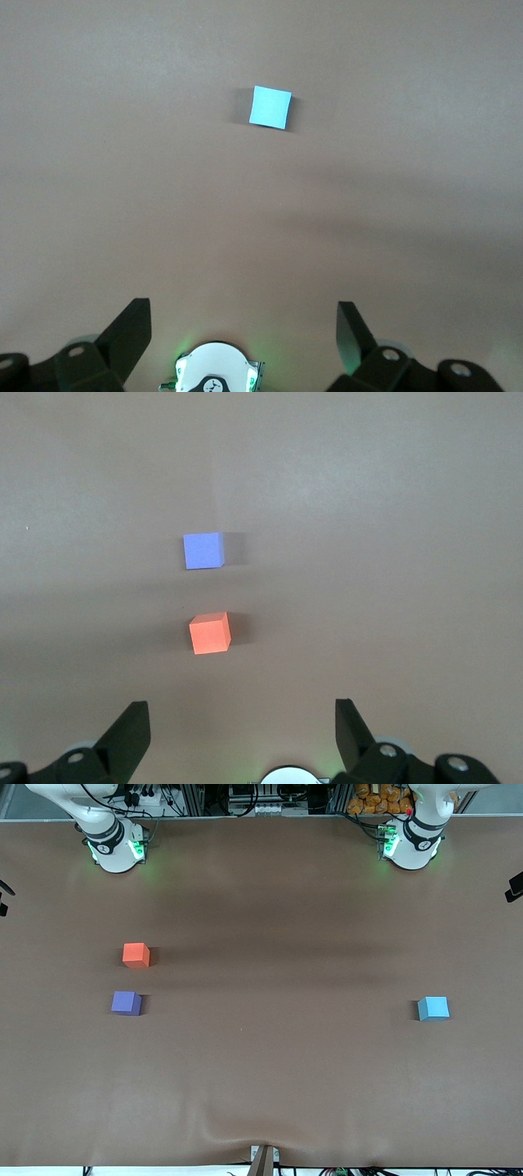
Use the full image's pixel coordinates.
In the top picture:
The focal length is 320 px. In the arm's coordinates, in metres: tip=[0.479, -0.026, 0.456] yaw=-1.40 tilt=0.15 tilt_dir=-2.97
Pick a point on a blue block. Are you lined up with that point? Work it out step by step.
Blue block: at (271, 106)
Going straight down, the gripper lands at: (258, 176)
Error right in the image ≈ 0.025 m
Error up in the image ≈ 0.126 m
Image right, in the arm's axes = (cos(yaw), sin(yaw)) = (cos(-1.40), sin(-1.40)) = (0.170, -0.985)
Image up, in the arm's axes = (-sin(yaw), cos(yaw)) = (0.985, 0.170)
Move = error right × image right + error up × image up = 0.025 × (0.170, -0.985) + 0.126 × (0.985, 0.170) = (0.128, -0.003) m
Goal = tip + move = (0.479, -0.026) + (0.128, -0.003) = (0.607, -0.029) m
Length of the move = √(0.128² + (-0.003)²) = 0.128 m
Lined up (within 0.02 m)? 0.128 ≥ 0.02, so no
